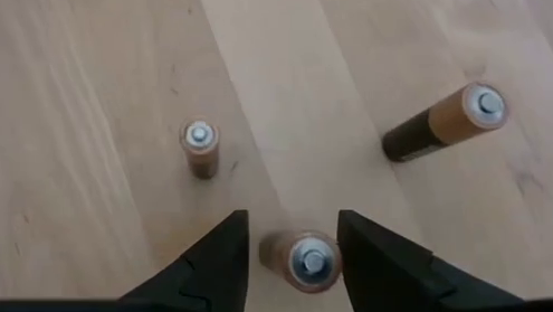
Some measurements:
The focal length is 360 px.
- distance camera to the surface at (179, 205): 122 millimeters
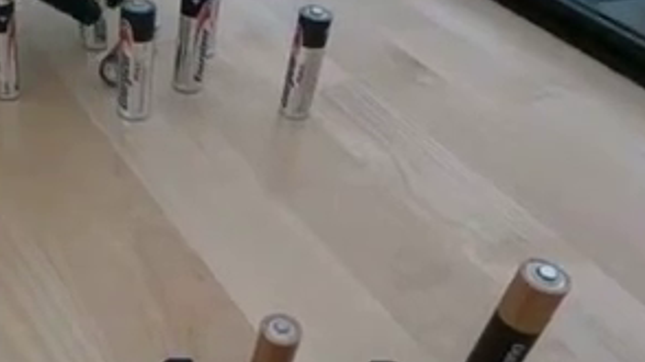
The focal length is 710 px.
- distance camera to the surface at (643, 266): 289 millimeters
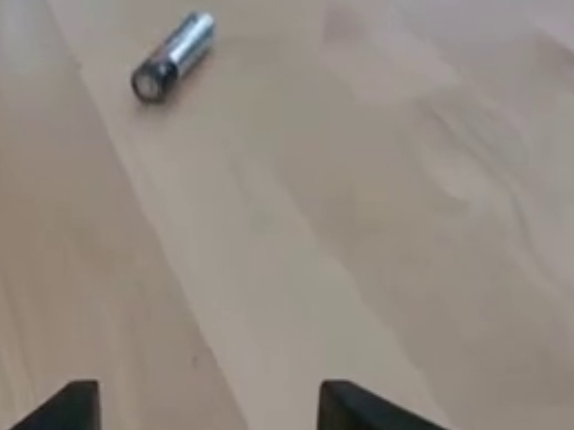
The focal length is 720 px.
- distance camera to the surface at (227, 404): 170 millimeters
